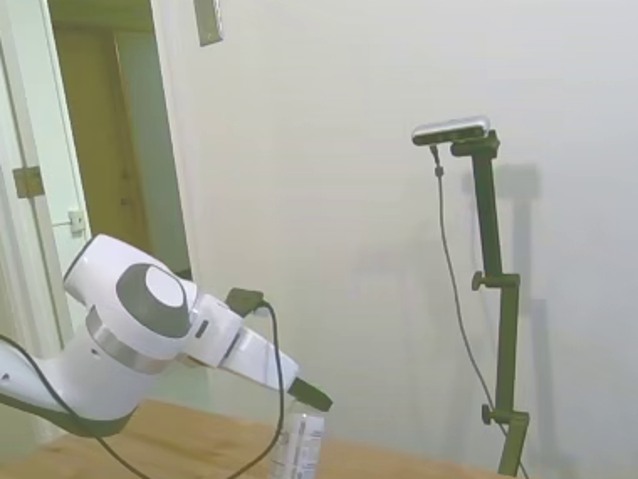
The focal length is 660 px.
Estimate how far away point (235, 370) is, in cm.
69.6
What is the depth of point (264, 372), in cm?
70.0
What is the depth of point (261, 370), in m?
0.70
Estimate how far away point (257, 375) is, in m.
0.70
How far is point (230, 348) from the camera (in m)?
0.70
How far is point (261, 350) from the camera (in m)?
0.70
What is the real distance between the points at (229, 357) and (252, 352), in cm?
2.6
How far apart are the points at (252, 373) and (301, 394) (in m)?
0.12
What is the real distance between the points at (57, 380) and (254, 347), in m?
0.20
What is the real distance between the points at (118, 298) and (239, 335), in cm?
14.5
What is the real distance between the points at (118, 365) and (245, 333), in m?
0.14
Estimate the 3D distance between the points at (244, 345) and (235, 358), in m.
0.02
